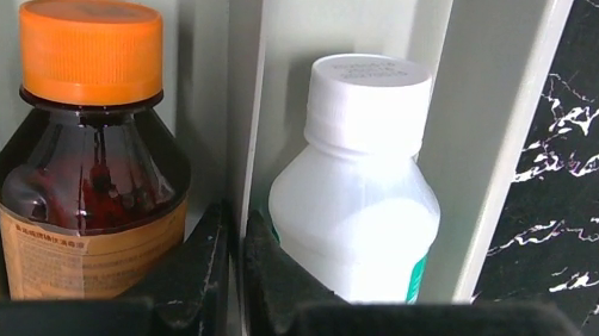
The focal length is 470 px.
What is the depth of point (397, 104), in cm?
10.5
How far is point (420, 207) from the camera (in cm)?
11.5
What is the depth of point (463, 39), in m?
0.132
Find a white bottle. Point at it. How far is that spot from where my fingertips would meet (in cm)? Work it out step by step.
Where the fingertips would meet: at (237, 220), depth ≈ 14.9 cm
White bottle: at (353, 204), depth ≈ 11.2 cm
Forward = object depth − fingertip depth = 11.2 − 14.9 = -3.7 cm
Right of the fingertips ≈ 2.8 cm
Down from the fingertips ≈ -0.8 cm
Total distance = √(forward² + right² + down²) = √((-3.7)² + 2.8² + (-0.8)²) = 4.7 cm
